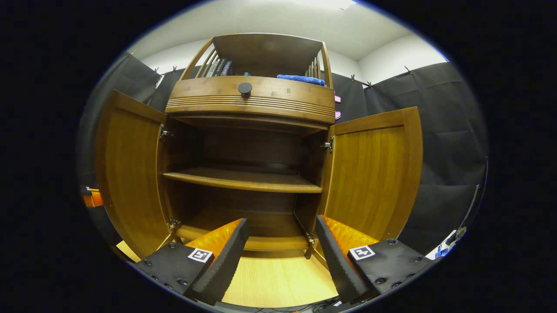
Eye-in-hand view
Measure how far the cabinet doors near <370, 174> and the shoe cabinet near <250, 144> are from each other. Use centimetres. A rough figure will do.
63 cm

Tell me which of the cabinet doors near <370, 174> and the shoe cabinet near <250, 144> is more distant from the lens.
the shoe cabinet

Which of pixel <181, 88> or pixel <170, 159> is the shorter distance from the camera?
pixel <181, 88>

Give me the depth of pixel <352, 227>. Use centimetres. A rough figure will do.
27 cm

Along the camera's optical axis, how much farther is pixel <264, 157> than pixel <306, 179>, in centimetres? A rough figure will do.
15 cm

What is the distance between the camera and pixel <166, 169>, in centimetres? A rough figure will do.
36 cm

